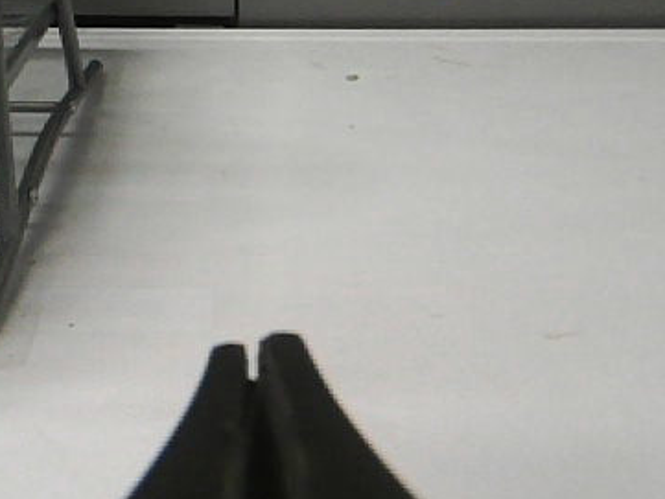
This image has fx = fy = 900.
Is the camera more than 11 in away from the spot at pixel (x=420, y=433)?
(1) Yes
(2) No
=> 1
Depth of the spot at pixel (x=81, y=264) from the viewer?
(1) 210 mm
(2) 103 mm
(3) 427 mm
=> 3
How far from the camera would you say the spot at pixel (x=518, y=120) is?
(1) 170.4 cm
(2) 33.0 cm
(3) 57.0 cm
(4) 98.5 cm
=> 3
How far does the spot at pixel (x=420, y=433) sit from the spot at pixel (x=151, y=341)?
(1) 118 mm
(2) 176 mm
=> 1
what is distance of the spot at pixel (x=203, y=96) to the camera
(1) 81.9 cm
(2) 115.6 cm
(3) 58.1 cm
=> 3
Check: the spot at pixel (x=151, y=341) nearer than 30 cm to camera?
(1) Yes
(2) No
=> 2
